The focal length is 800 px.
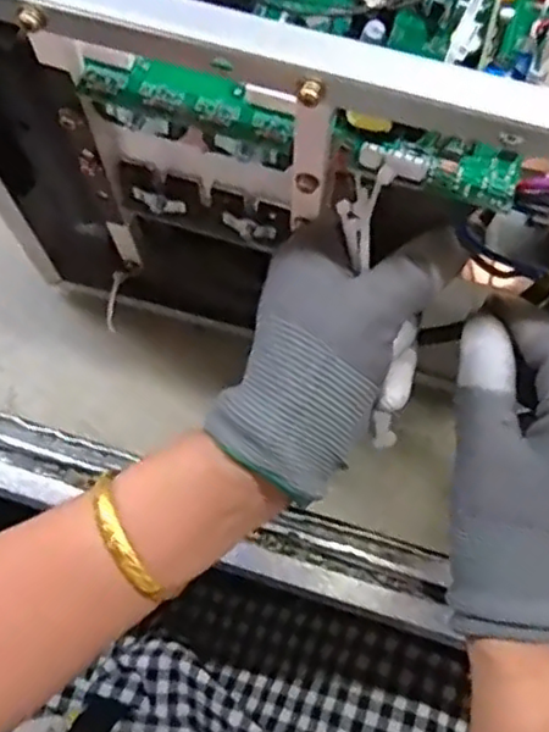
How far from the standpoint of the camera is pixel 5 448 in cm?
46.7

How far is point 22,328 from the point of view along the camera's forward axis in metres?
0.480

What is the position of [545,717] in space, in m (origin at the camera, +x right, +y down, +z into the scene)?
(0.112, 0.145, 0.320)

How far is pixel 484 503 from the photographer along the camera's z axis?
32.8 centimetres

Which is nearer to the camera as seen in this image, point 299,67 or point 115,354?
point 299,67

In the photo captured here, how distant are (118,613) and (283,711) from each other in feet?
0.841

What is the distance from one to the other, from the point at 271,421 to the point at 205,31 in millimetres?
144

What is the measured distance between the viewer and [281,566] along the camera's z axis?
1.429 feet

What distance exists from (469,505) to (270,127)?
0.173m

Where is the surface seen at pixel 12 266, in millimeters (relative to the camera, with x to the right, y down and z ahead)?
(-156, -60, 489)

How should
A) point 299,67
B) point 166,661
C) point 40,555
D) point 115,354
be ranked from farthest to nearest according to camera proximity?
point 166,661 > point 115,354 > point 40,555 > point 299,67

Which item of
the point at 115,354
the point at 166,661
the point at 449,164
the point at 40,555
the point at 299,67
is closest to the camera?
the point at 299,67

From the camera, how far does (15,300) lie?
48.3 cm

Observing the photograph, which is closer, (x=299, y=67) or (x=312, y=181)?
(x=299, y=67)

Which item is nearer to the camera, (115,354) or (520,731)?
(520,731)

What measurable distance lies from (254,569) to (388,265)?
196 millimetres

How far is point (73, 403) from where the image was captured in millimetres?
470

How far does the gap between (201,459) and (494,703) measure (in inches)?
6.30

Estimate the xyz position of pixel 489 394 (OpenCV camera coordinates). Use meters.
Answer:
(0.091, 0.012, 0.331)

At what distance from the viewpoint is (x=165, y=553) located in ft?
1.065

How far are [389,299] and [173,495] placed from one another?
117 mm

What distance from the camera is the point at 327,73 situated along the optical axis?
0.263 meters

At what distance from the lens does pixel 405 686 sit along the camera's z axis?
0.538m
